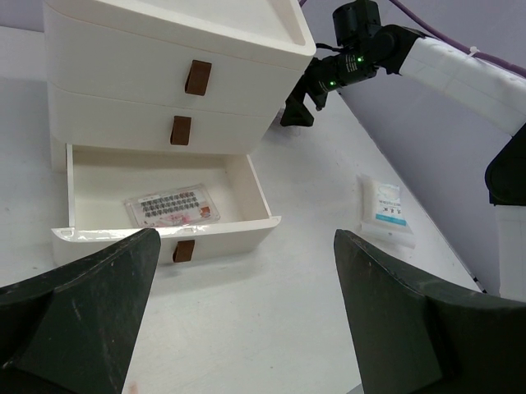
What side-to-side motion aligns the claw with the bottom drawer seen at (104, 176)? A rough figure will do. Left: 207 millimetres
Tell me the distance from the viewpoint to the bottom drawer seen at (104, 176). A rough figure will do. Approximately 445 millimetres
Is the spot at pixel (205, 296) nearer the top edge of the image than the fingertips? No
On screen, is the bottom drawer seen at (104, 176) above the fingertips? Yes
